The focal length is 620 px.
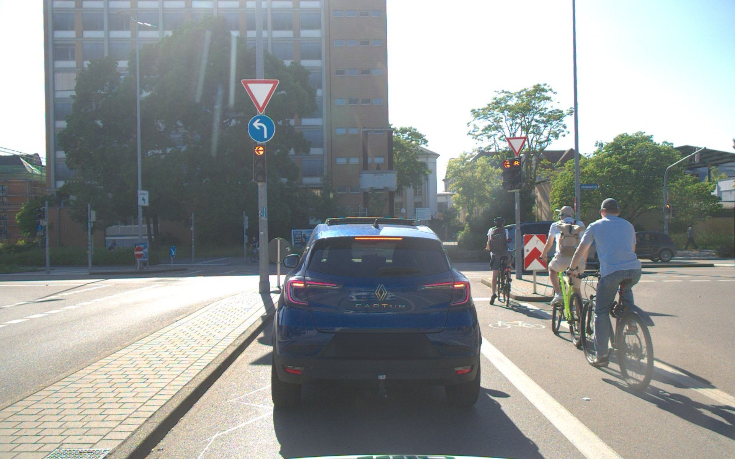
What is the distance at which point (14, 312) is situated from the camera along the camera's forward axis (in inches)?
503

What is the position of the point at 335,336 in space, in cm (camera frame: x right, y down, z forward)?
(-30, 82, 484)

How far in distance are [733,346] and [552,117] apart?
61509 millimetres

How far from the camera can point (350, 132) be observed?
79.8m

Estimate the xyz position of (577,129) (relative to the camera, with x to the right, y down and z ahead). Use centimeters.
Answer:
(848, -381, 2569)

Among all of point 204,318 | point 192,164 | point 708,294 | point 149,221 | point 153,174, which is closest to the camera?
point 204,318

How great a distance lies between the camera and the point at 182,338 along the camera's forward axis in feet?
26.2

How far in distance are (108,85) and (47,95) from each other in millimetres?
33736

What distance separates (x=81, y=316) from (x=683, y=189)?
46699 mm

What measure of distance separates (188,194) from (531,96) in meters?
37.6

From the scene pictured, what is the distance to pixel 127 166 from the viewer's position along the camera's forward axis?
49.0m

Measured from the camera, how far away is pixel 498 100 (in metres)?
66.8

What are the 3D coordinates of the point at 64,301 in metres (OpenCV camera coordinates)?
(-7.33, 1.72, 14.64)

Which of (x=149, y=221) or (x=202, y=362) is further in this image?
(x=149, y=221)

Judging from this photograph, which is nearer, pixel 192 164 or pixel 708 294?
pixel 708 294

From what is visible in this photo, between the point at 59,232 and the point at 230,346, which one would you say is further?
the point at 59,232

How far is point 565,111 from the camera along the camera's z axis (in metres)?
71.4

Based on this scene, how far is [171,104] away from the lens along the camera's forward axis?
160ft

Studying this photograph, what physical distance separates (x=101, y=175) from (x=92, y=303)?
4647 centimetres

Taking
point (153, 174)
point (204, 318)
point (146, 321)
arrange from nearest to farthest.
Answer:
point (204, 318), point (146, 321), point (153, 174)

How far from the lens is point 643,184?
41657 mm

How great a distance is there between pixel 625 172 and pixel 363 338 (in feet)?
136

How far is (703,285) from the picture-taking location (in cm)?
1538
